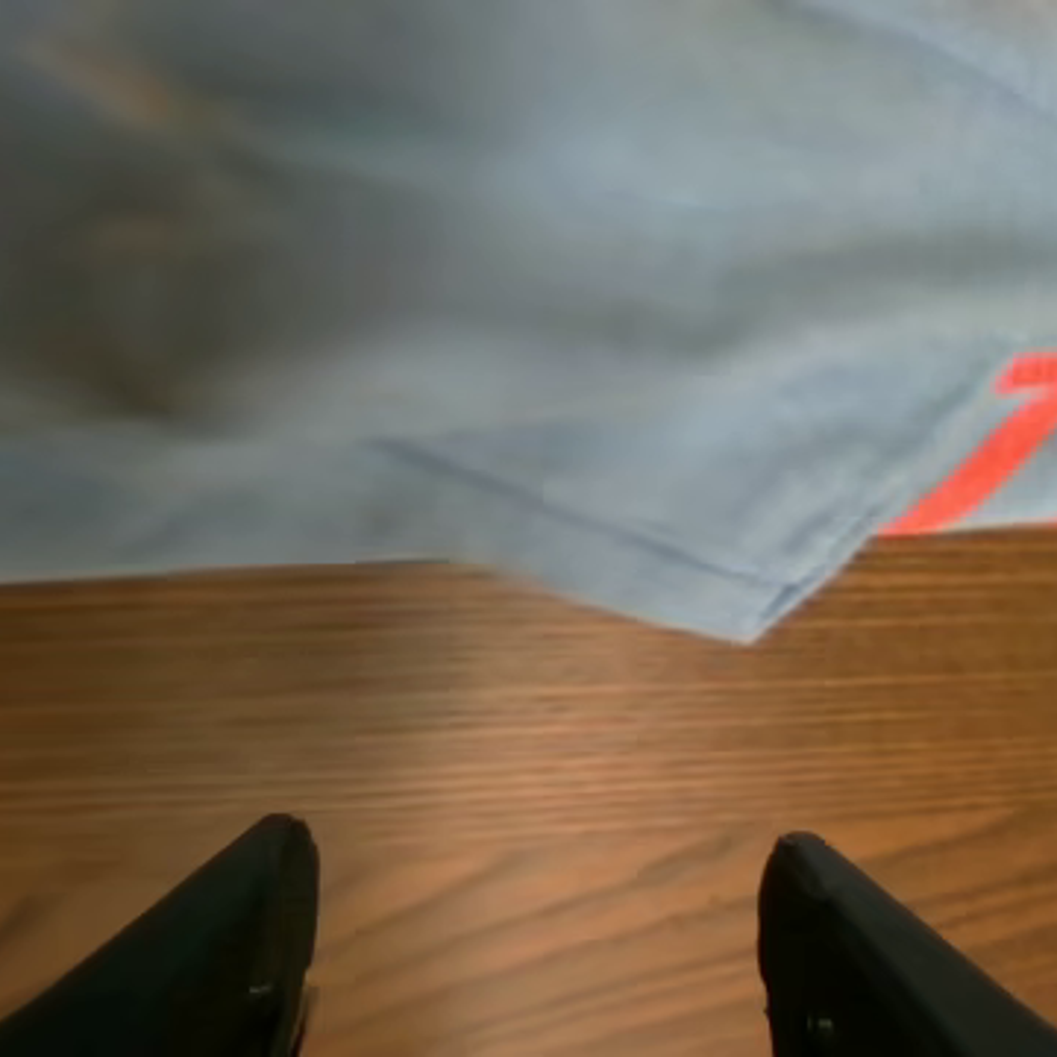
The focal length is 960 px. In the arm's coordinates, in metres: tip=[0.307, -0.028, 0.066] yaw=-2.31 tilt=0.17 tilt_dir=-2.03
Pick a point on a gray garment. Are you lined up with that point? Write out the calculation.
Gray garment: pixel (547, 289)
Spot straight below the gripper: (469, 548)
Error right in the image ≈ 0.013 m
Error up in the image ≈ 0.045 m
Image right, in the arm's axes = (cos(yaw), sin(yaw)) = (cos(-2.31), sin(-2.31)) = (-0.674, -0.739)
Image up, in the arm's axes = (-sin(yaw), cos(yaw)) = (0.739, -0.674)
Move = error right · image right + error up · image up = 0.013 · (-0.674, -0.739) + 0.045 · (0.739, -0.674) = (0.024, -0.040) m
New position = tip + move = (0.307, -0.028) + (0.024, -0.040) = (0.331, -0.068) m
Length of the move = √(0.024² + (-0.040)²) = 0.047 m
Lined up (within 0.02 m)? 0.047 ≥ 0.02, so no
